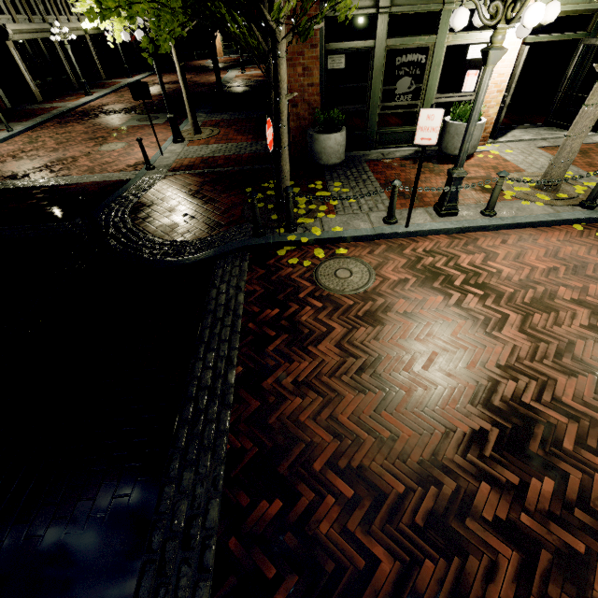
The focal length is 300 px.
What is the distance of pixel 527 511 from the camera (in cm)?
261

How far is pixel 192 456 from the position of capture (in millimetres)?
3082

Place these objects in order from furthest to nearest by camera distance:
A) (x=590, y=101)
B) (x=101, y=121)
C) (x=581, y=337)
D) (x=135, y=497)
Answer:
1. (x=101, y=121)
2. (x=590, y=101)
3. (x=581, y=337)
4. (x=135, y=497)

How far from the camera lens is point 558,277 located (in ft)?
15.7

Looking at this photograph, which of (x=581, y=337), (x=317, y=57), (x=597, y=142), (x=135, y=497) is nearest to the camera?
(x=135, y=497)

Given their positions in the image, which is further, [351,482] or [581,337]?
[581,337]

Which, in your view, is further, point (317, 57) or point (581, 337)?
point (317, 57)

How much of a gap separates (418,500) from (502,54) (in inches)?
234

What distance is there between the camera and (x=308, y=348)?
4020 mm

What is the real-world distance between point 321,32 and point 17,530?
32.8 ft

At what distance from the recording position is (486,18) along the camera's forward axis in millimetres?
4172

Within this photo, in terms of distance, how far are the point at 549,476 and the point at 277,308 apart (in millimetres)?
3564

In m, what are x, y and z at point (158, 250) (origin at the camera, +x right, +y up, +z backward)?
(-2.77, 0.95, -5.89)

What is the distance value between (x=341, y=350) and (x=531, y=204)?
18.2 ft

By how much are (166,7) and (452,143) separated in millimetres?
7262

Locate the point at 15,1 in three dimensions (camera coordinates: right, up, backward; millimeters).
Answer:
(-17591, 18460, -18547)

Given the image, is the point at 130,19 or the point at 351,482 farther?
the point at 130,19

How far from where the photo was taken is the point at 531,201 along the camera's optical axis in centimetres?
632

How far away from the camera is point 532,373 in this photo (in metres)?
3.58

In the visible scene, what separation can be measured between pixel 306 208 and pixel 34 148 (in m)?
12.7

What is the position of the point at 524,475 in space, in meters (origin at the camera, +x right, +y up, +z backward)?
(2.12, -1.66, -2.81)

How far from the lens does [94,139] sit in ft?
40.7

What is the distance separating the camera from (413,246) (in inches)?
221
